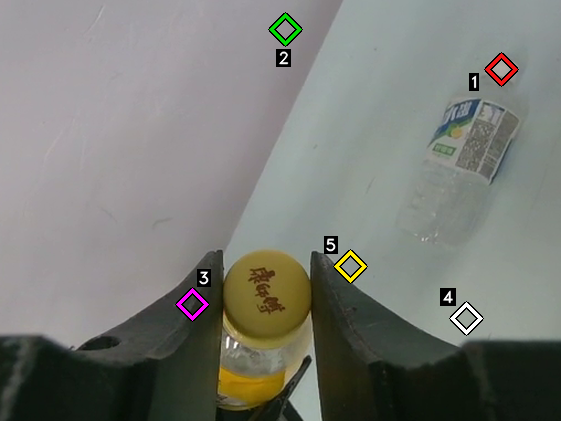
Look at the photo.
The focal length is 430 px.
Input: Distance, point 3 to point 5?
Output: Straight line: 19.4 in.
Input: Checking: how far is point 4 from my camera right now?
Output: Estimated at 17.4 in.
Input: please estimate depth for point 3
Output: That's 3.8 in.
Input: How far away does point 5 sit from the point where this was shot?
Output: It's about 22.6 in away.
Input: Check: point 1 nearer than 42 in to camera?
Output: Yep.
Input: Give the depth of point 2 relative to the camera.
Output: The camera is 29.6 in from point 2.
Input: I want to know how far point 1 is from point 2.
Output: Around 16.7 in, point to point.
